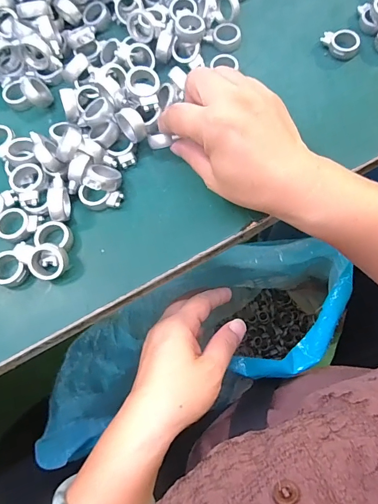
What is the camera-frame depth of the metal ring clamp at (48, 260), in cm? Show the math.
Opposite edges: (27, 263), (69, 263)
True size parallel to the image plane ≈ 3.1 cm
Size in pixels = 69 - 27 = 42 px
Focal length ≈ 360 px
Distance = focal length × true size / size in pixels = 360 × 3.1 / 42 = 26.6 cm
